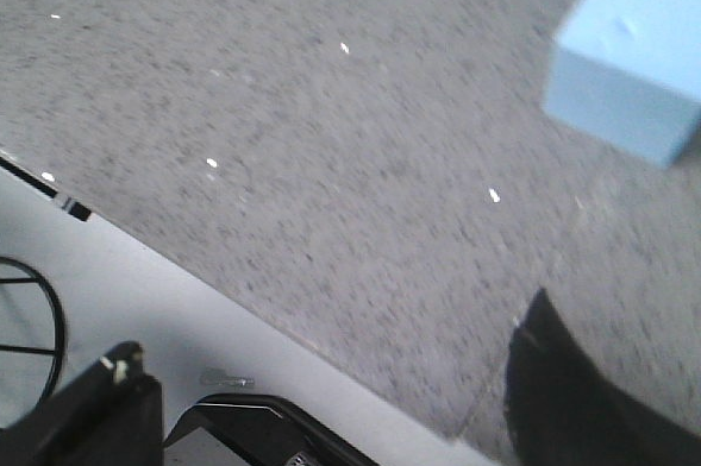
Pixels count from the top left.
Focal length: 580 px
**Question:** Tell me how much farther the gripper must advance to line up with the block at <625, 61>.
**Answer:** Close to 14.7 cm.

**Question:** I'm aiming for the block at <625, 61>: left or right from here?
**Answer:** Confirmed: right.

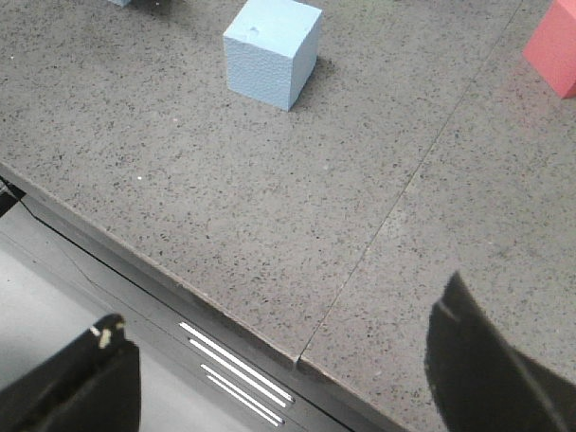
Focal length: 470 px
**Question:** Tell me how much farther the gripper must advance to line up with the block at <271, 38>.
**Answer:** Close to 28.6 cm.

